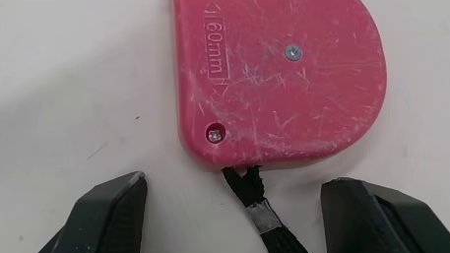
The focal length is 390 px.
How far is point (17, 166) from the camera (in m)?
0.101
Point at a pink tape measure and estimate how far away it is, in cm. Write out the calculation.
Location: (277, 58)
Endpoints: (176, 67), (381, 43)
Size in pixels = √((381 - 176)² + (67 - 43)²) = 206 px
Physical size ≈ 5.5 cm
Distance = focal length × physical size / size in pixels = 390 × 5.5 / 206 = 10.4 cm
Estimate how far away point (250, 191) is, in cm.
10.0
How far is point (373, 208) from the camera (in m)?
0.076
